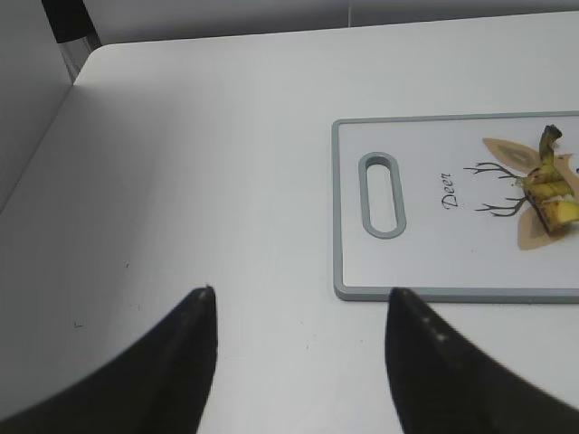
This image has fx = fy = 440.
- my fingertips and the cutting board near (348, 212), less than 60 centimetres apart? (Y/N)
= Y
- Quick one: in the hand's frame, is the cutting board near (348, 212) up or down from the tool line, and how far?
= 8.7 centimetres down
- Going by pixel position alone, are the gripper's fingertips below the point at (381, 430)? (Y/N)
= N
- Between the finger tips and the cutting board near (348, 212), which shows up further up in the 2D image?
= the cutting board near (348, 212)
